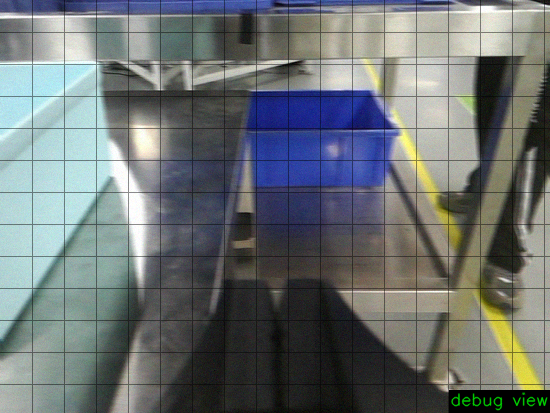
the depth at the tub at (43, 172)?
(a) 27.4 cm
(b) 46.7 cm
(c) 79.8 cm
(a)
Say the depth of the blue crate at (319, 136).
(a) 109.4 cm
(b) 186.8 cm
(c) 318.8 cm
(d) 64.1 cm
(a)
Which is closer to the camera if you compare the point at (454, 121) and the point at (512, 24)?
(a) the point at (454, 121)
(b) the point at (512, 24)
(b)
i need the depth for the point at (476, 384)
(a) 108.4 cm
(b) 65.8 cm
(a)
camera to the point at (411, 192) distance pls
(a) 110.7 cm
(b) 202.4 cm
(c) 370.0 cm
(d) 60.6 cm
(a)
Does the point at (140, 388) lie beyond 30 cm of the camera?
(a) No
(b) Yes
(a)
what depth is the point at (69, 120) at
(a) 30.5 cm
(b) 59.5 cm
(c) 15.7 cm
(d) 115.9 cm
(a)
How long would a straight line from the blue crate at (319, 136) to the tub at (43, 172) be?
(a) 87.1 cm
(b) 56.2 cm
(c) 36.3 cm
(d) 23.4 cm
(a)
